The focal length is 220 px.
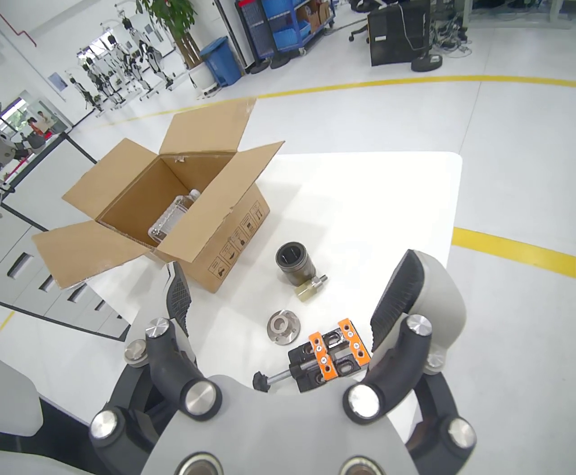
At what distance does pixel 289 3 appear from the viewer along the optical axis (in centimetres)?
244.7

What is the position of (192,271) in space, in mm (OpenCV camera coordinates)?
(-168, 58, 397)

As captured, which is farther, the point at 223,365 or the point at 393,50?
the point at 393,50

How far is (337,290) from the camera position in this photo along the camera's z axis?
1.198ft

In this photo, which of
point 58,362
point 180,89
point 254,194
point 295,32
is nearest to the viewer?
point 254,194

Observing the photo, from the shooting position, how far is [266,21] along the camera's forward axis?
2675 millimetres

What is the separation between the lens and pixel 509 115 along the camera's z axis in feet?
4.03

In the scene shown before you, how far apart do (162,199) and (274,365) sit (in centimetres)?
51.9

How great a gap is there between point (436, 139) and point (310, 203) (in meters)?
1.32

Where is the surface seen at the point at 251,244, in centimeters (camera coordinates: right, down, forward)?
(-7.7, 1.3, 49.1)

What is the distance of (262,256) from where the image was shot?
462 mm

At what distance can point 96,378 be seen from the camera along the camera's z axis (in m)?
1.22

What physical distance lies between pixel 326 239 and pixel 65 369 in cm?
193.1

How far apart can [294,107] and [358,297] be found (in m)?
2.32

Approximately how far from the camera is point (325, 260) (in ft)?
1.33

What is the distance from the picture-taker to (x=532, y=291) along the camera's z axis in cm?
74.5

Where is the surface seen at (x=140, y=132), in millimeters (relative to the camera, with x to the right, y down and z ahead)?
(-2268, -1681, 3300)

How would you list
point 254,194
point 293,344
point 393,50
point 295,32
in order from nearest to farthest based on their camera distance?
point 293,344 → point 254,194 → point 393,50 → point 295,32

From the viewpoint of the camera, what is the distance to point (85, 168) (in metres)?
0.92

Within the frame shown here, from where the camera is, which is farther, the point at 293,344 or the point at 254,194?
the point at 254,194

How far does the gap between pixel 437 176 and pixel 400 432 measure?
414 millimetres

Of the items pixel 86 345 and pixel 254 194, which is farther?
pixel 86 345

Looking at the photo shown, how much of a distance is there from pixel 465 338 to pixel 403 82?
2.03m
